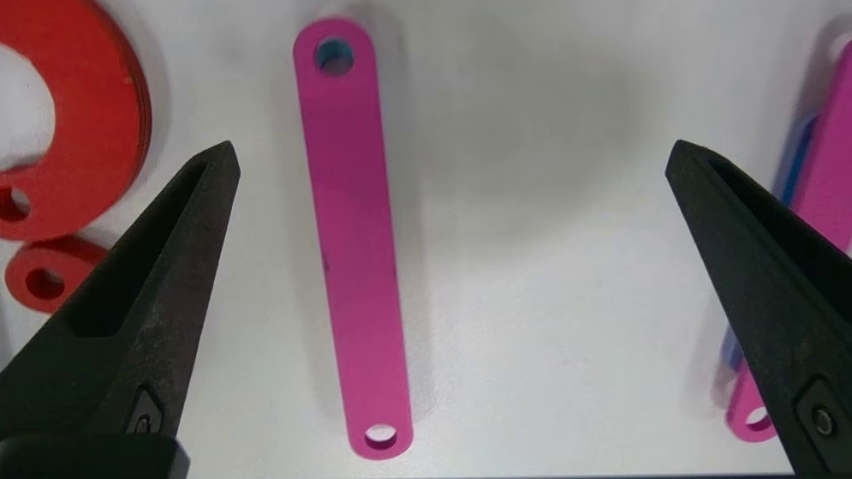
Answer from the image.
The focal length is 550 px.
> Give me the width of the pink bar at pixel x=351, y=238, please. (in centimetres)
2.0 centimetres
